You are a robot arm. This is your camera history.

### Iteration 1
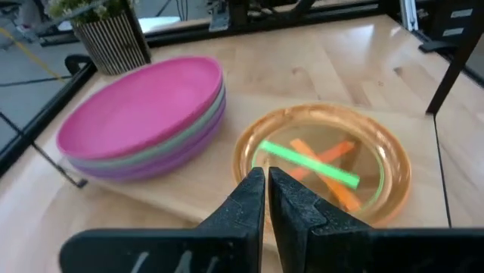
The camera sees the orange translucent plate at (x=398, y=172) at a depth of 0.202 m.
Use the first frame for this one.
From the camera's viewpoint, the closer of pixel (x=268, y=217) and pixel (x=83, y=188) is pixel (x=268, y=217).

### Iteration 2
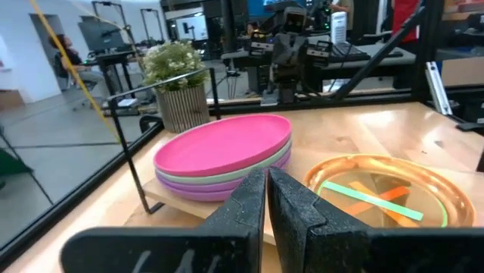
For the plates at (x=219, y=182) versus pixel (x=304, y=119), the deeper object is pixel (x=304, y=119).
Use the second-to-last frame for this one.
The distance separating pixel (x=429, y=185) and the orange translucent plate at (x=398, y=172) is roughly 0.028 m.
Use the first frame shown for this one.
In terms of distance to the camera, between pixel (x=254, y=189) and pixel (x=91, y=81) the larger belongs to pixel (x=91, y=81).
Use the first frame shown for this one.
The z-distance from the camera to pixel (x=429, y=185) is 0.201 m.
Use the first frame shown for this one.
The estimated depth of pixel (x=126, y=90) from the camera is 0.340 m.
